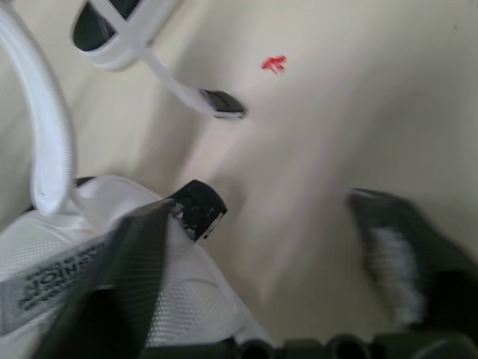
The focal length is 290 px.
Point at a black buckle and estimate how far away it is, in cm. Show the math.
Location: (198, 210)
Edge pixels: (182, 187), (213, 228)
Apparent span = sqrt((213 - 182)**2 + (228 - 187)**2) = 51 px
True span ~ 2.0 cm
Distance = focal length * true span / apparent span = 290 * 2.0 / 51 = 11.4 cm
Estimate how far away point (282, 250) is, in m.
0.108
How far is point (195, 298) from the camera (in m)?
0.092
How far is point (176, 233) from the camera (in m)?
0.104
